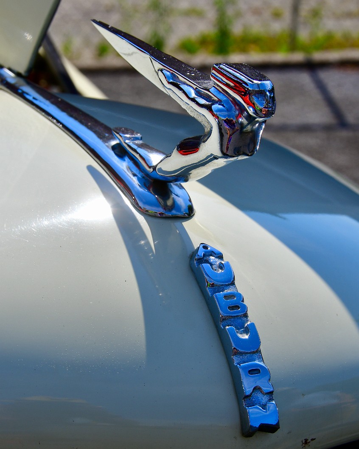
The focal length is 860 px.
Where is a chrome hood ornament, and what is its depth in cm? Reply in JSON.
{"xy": [205, 102], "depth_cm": 54.7}
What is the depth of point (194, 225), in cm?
62.9
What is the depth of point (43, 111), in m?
0.696
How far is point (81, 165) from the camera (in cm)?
64.3
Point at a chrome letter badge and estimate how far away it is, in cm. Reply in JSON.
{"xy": [238, 340], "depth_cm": 56.7}
